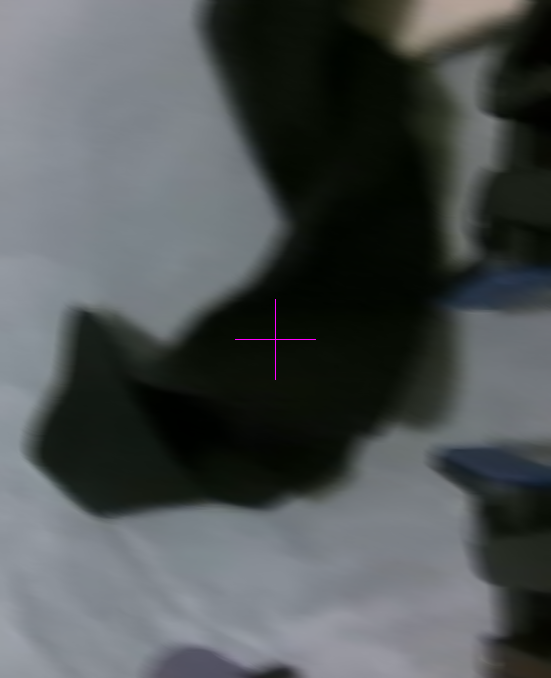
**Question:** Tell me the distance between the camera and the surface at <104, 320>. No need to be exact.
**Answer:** 0.28 m

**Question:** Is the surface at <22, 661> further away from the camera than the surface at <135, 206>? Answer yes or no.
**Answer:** yes

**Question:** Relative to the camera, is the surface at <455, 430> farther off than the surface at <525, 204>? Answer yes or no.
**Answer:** yes

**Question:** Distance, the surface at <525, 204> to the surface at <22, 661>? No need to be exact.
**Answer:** 0.38 m

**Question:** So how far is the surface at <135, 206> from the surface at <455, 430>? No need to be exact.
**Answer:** 0.17 m

